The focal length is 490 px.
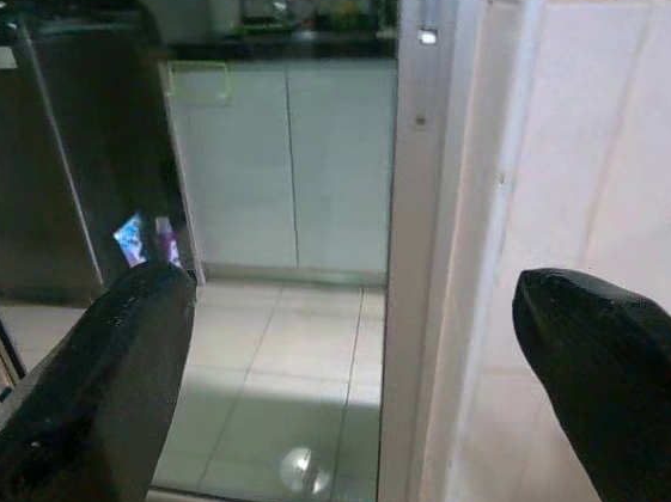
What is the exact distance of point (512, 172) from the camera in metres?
0.351

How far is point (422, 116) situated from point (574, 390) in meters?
0.403

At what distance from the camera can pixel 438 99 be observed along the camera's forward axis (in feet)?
1.465

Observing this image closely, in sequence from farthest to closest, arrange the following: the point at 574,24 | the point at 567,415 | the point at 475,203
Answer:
the point at 475,203 > the point at 574,24 > the point at 567,415

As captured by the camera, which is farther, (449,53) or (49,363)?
(449,53)

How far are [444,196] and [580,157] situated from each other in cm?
16.0

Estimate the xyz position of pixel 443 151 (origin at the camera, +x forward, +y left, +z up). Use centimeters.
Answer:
(46.7, -10.3, 9.6)

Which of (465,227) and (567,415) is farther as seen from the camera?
(465,227)

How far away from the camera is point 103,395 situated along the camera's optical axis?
6.0cm

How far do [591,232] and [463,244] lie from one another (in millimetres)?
114

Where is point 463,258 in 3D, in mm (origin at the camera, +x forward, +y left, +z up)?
(453, -118, -7)

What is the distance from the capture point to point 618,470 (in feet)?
0.246

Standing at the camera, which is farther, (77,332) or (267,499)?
(267,499)

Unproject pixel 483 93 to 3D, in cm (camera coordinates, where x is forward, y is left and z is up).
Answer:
(39.1, -11.9, 12.6)

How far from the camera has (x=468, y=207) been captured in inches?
17.10

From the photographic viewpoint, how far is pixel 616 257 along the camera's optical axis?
1.226 ft

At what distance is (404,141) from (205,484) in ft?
2.562

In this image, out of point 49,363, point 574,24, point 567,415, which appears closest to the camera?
point 49,363

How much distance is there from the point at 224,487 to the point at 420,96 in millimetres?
807

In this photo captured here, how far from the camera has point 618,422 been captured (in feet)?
0.242

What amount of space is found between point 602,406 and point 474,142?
0.369 metres

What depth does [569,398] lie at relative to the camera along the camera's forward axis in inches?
3.41

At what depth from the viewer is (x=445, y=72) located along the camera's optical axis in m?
0.435
